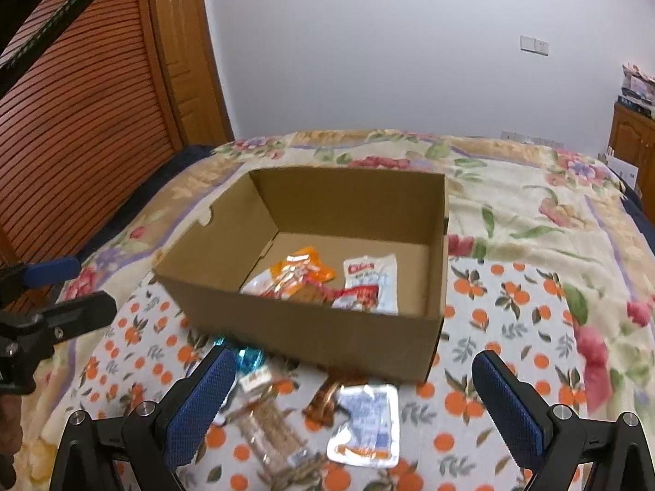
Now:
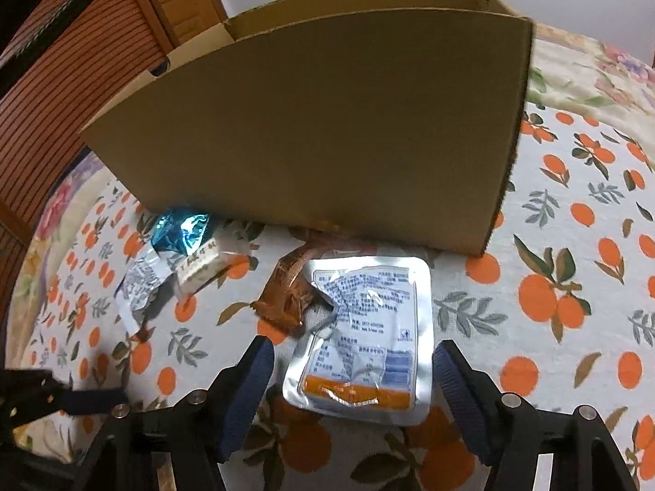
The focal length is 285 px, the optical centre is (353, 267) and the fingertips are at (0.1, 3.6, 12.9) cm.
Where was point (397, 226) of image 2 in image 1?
[379, 370]
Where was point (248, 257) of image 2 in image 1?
[291, 381]
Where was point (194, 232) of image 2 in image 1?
[249, 359]
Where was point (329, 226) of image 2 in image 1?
[340, 367]
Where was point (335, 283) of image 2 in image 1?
[350, 401]
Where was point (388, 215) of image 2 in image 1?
[376, 367]
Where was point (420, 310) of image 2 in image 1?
[392, 412]
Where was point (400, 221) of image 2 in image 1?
[382, 370]
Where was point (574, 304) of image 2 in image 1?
[477, 405]
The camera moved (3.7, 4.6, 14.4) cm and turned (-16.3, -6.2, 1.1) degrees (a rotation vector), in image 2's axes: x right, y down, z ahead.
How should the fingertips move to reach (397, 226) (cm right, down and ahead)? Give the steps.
Match in image 1: (379, 370)
Lens distortion: too large to triangulate
Depth by eye ≈ 14.7 cm
Right of the camera = (x − centre x) × depth / focal length = (397 − 353) × 14.7 / 285 = 2.3 cm
Down from the camera = (y − centre y) × depth / focal length = (226 − 267) × 14.7 / 285 = -2.1 cm
From the fingertips = (right, down, depth) − fingertips = (2.3, -2.1, 14.7) − (0.1, 3.6, 12.9) = (2.2, -5.7, 1.8) cm
Between the fingers? no
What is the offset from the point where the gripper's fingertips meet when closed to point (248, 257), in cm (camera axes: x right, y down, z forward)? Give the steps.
Match in image 1: (291, 381)
Lens distortion: small
With the camera's turn undone = (291, 381) rotated by (16.3, 6.2, -1.1) degrees = (327, 294)
Disparity in x = 327 − 248 = 79 px
Pixels from centre = 327 − 353 = -26 px
Depth = (focal length × move right − pixels from centre × move ahead) / disparity = (285 × 3.7 − (-26) × 14.4) / 79 = (1054.5 − (-374.4)) / 79 = 1428.9 / 79 = 18.1 cm
Right of the camera ≈ -7.0 cm
Down from the camera ≈ -0.7 cm
From the fingertips = (right, down, depth) − fingertips = (-7.0, -0.7, 18.1) − (0.1, 3.6, 12.9) = (-7.1, -4.3, 5.2) cm
Between the fingers? no
